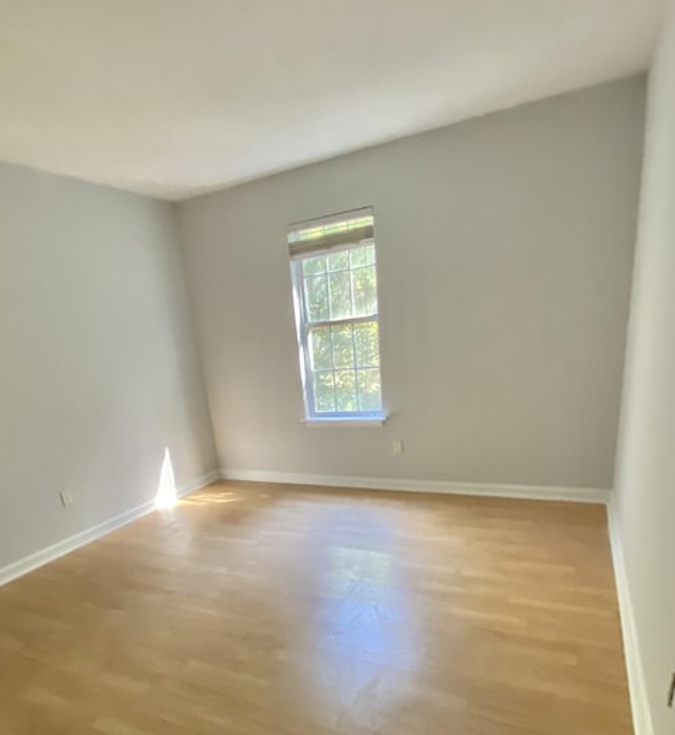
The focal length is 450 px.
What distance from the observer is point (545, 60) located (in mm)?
2341

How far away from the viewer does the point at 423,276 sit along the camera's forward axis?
3.22m

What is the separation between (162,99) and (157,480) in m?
2.75

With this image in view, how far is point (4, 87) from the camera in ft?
6.26

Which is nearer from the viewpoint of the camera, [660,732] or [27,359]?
[660,732]

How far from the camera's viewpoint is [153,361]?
11.9 feet

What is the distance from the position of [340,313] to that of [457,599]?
2.18 metres

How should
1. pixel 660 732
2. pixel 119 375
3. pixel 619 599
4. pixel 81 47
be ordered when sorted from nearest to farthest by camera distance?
pixel 660 732 → pixel 81 47 → pixel 619 599 → pixel 119 375

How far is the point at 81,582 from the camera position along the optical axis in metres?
2.51

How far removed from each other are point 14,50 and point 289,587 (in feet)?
8.74

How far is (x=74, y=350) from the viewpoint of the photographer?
9.87ft

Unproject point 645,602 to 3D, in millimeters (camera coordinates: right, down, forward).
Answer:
(1031, 798, 1569)

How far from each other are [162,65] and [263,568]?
8.35ft

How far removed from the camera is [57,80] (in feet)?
6.26

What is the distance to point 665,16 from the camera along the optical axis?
1986 mm

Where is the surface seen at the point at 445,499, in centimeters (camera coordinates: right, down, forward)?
(77, 97, 333)

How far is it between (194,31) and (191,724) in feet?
8.39

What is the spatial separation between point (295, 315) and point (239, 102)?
1.63 metres

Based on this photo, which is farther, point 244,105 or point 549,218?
point 549,218

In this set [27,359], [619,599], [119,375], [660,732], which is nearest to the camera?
[660,732]

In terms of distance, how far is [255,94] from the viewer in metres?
2.27

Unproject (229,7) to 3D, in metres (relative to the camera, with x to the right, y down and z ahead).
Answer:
(-0.39, -1.28, 1.65)

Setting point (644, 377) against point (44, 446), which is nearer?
point (644, 377)
